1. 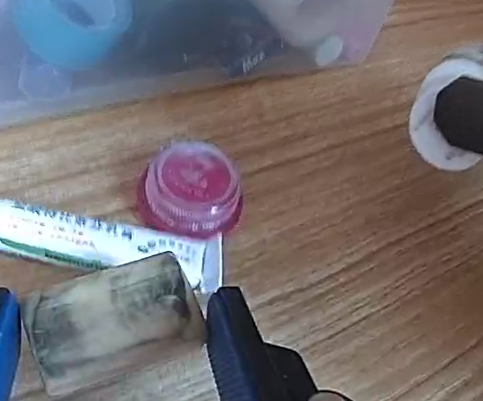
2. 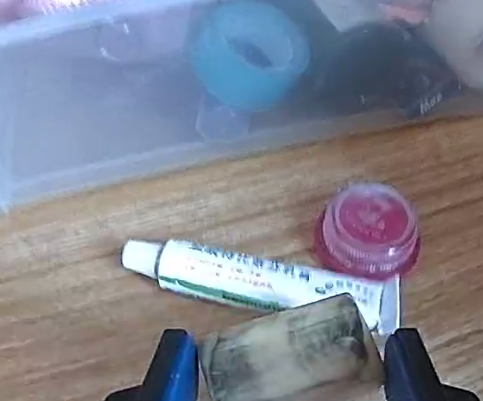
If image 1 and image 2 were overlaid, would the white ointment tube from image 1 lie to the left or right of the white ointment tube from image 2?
Left.
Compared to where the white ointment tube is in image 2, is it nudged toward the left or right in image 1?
Left.
